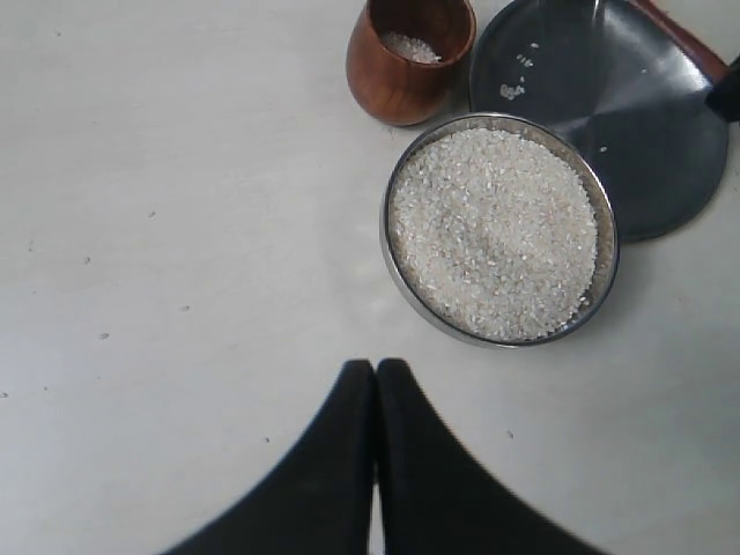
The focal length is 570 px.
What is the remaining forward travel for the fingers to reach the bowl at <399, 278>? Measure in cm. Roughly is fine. approx. 17 cm
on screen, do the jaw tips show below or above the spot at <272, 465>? above
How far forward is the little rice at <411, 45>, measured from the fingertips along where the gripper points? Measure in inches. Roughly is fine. approx. 12 in
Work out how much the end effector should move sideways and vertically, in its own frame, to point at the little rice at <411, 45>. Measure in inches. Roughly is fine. right by 1 in, then up by 3 in
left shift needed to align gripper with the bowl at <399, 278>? no
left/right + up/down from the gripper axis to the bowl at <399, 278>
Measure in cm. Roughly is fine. right by 1 cm, then down by 5 cm
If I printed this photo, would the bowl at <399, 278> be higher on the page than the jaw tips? yes
